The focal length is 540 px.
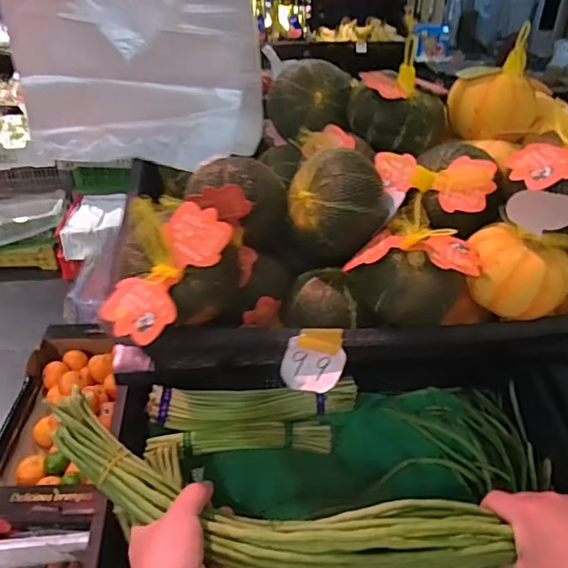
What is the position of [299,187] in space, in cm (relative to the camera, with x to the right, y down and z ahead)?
(1.5, -9.9, 55.3)

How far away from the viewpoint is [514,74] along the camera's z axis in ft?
2.154

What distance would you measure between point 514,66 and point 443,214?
0.245 metres

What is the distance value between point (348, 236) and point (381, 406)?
0.393m

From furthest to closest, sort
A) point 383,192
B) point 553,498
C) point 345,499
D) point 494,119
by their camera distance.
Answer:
point 345,499 → point 494,119 → point 383,192 → point 553,498

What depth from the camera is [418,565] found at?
0.462m

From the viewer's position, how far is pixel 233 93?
0.666 meters

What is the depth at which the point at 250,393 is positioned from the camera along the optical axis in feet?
2.539

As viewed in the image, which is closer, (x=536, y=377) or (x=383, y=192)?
(x=383, y=192)

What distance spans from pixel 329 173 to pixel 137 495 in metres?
0.345

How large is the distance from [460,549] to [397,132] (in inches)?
18.06

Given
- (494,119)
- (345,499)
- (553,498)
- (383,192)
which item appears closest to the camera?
(553,498)

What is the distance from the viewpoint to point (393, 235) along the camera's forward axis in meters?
0.520

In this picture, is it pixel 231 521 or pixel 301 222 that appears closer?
pixel 231 521

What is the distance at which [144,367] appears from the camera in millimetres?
613

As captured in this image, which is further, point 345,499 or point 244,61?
point 345,499

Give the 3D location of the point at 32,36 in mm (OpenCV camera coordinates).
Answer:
(-316, -310, 678)

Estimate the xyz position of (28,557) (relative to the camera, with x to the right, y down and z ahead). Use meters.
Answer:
(-0.491, 0.525, 1.035)

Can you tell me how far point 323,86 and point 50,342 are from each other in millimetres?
1096

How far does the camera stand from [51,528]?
105.9 cm

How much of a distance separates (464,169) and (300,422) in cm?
42.5

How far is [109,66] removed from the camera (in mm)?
704

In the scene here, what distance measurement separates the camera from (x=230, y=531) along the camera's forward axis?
0.455 metres
